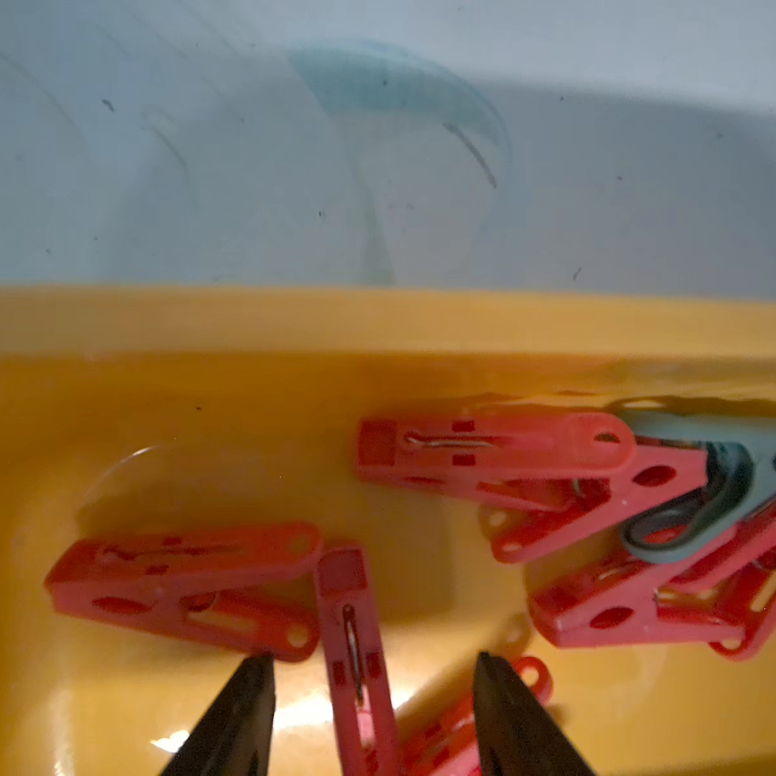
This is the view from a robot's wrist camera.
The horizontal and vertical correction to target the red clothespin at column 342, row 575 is 0.01 meters left and 0.01 meters up.
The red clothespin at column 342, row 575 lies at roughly 0.10 meters from the camera.
